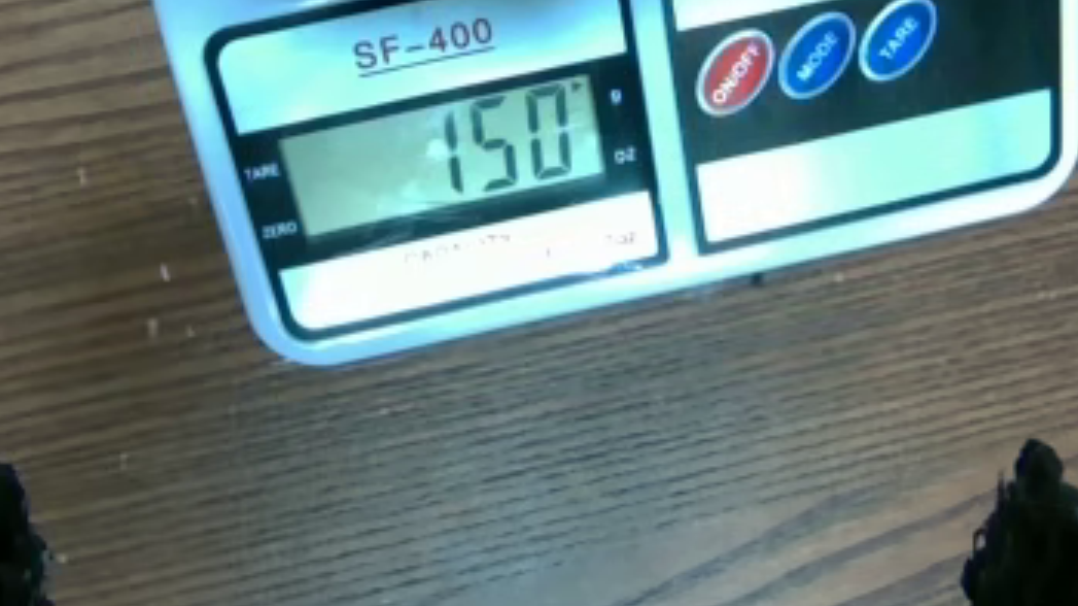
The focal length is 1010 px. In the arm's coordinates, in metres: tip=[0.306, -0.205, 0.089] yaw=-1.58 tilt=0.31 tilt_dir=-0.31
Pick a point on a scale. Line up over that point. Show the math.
Scale: at (461, 279)
Going straight down, the gripper lands at: (481, 282)
Gap right in the picture ≈ -0.003 m
Gap up in the picture ≈ 0.000 m
Picture right, in the arm's axes = (cos(yaw), sin(yaw)) = (cos(-1.58), sin(-1.58)) = (-0.009, -1.000)
Picture up, in the arm's axes = (-sin(yaw), cos(yaw)) = (1.000, -0.009)
Move = gap right · picture right + gap up · picture up = -0.003 · (-0.009, -1.000) + 0.000 · (1.000, -0.009) = (0.000, 0.003) m
Target = tip + move = (0.306, -0.205) + (0.000, 0.003) = (0.306, -0.202) m
Length of the move = √(0.000² + 0.003²) = 0.003 m
Lined up already (within 0.02 m)? 0.003 < 0.02, so yes
